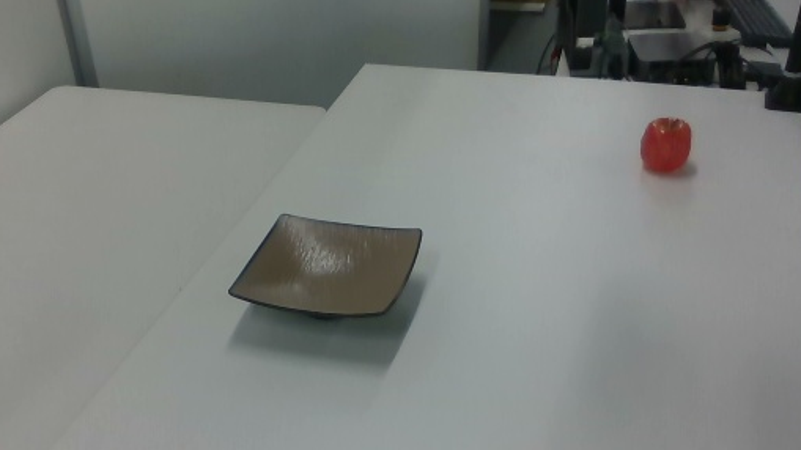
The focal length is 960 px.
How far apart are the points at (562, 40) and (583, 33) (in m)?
0.122
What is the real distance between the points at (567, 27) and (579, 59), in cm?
10.0
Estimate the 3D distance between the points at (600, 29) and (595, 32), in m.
0.005
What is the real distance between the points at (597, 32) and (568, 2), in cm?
5.1
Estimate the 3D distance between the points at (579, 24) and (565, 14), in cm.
12.0
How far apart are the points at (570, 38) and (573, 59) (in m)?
0.094
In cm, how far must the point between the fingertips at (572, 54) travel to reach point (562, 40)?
4.4
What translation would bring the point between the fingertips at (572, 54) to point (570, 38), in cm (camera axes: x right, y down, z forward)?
0.7, -2.7, 3.4
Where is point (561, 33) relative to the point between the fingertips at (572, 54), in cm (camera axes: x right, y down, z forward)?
-0.4, -3.2, 3.1
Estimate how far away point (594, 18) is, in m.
0.993
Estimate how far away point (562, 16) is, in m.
1.083
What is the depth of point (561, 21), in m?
1.086
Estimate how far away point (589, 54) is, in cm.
100.6
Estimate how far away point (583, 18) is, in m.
0.969
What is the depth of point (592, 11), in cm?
99.5
